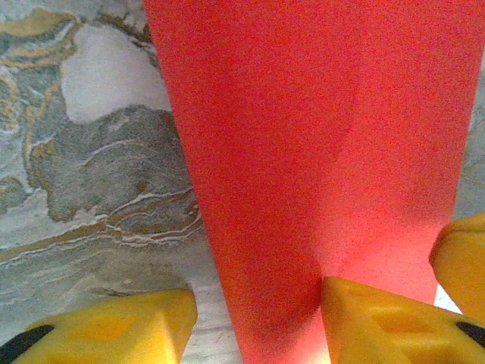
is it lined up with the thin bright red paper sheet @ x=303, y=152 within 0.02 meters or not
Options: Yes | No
No
